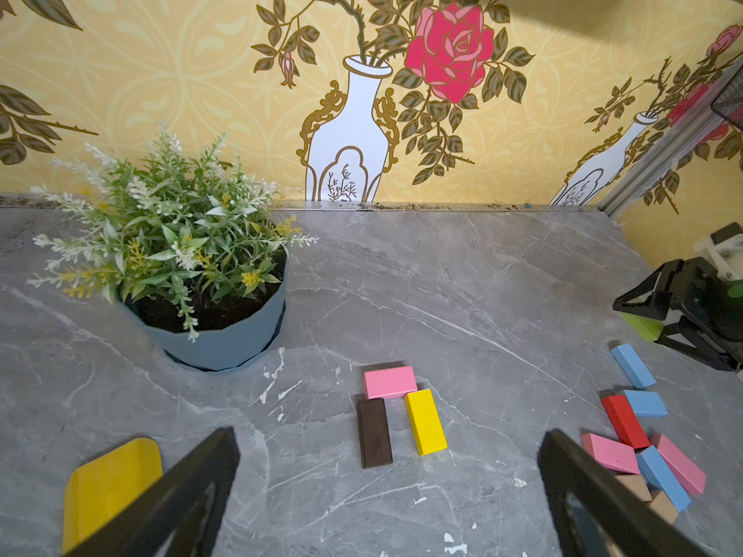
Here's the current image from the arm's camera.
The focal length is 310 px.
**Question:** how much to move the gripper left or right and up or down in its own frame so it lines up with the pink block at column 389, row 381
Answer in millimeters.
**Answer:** right: 8 millimeters; down: 184 millimeters

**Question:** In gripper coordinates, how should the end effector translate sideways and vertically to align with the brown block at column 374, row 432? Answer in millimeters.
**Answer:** left: 9 millimeters; down: 203 millimeters

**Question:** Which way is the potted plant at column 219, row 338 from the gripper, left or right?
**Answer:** left

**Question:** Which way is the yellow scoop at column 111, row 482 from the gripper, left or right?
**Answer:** left

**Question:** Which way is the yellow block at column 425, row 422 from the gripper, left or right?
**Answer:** right

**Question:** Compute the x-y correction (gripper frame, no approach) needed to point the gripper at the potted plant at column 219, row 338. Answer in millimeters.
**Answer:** left: 127 millimeters; down: 67 millimeters

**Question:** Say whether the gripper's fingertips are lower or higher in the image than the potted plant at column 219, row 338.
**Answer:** lower

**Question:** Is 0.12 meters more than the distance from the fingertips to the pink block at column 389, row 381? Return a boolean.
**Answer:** false

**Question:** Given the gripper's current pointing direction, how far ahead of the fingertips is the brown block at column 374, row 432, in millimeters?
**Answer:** 156 millimeters

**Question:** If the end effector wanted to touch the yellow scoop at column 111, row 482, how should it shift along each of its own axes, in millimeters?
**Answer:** left: 221 millimeters; down: 172 millimeters; forward: 90 millimeters

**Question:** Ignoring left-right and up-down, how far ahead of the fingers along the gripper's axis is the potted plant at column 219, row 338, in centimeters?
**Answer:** 13.1 centimeters

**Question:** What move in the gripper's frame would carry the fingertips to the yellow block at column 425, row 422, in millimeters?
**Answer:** right: 47 millimeters; down: 210 millimeters; forward: 173 millimeters

